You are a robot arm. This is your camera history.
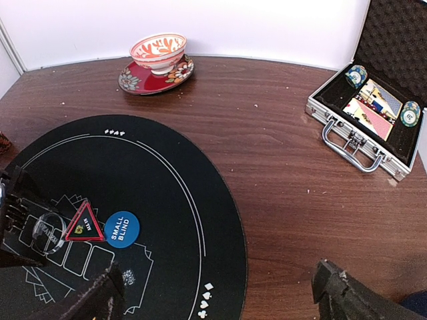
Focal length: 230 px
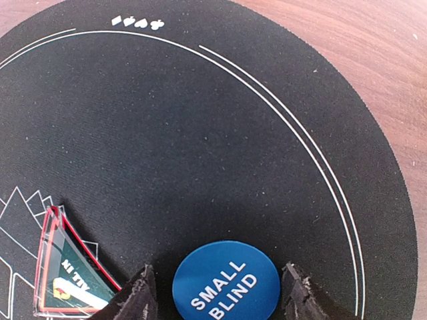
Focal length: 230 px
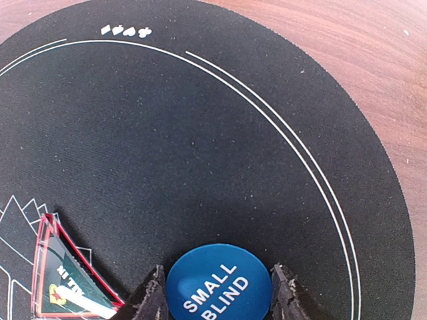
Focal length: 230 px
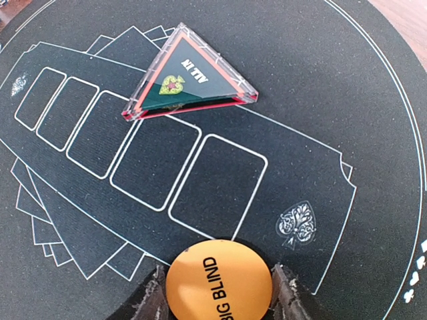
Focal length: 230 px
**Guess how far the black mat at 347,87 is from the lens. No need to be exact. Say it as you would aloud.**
twelve centimetres

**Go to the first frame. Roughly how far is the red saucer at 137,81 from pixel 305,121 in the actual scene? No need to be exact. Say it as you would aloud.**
thirty-three centimetres

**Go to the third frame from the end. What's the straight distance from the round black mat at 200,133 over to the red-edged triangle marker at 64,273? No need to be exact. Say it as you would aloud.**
ten centimetres

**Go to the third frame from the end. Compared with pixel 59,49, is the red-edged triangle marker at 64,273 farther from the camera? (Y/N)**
N

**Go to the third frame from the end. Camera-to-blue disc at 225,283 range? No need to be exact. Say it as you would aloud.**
nine centimetres

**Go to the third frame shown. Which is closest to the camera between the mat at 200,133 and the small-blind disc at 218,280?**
the small-blind disc

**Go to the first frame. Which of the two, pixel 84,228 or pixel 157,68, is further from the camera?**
pixel 157,68

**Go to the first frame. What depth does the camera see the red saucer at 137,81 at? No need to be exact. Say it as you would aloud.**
forty-two centimetres

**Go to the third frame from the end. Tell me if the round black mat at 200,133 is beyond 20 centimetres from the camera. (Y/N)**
N

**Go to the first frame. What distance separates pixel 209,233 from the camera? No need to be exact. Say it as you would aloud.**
twenty-five centimetres

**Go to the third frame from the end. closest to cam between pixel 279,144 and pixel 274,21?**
pixel 279,144

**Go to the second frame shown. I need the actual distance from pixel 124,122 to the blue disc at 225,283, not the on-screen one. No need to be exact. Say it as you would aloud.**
nine centimetres

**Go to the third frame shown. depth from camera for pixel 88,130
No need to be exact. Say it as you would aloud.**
eleven centimetres

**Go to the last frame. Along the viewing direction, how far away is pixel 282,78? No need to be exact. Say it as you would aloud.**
twelve centimetres

